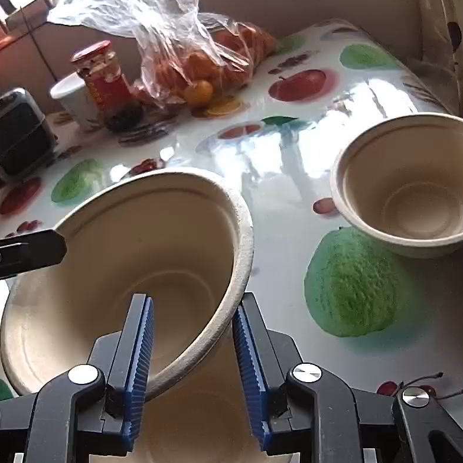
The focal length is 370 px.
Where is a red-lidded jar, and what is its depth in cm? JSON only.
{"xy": [97, 65], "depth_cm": 48.4}
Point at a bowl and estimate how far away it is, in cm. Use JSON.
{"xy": [422, 183], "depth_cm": 24.4}
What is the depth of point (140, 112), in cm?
55.1
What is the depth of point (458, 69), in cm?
37.5
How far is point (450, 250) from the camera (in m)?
0.170
